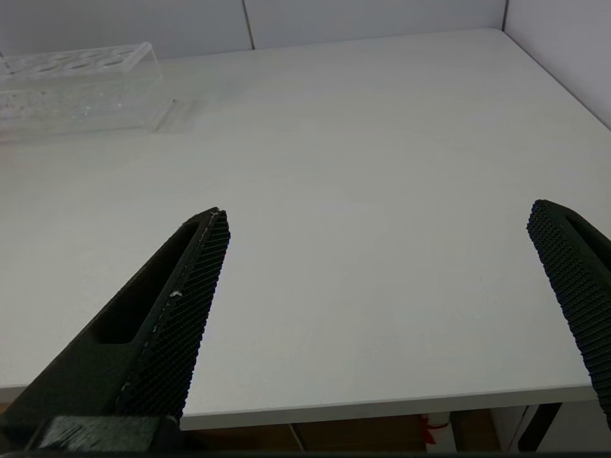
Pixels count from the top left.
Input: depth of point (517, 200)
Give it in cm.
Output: 34.7 cm
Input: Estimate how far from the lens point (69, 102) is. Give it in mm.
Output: 521 mm
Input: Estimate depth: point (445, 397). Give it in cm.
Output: 23.8 cm
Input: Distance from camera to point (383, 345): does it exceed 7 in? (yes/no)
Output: yes
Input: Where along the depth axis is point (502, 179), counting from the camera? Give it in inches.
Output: 14.6 in
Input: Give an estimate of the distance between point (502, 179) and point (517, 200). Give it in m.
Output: 0.031 m
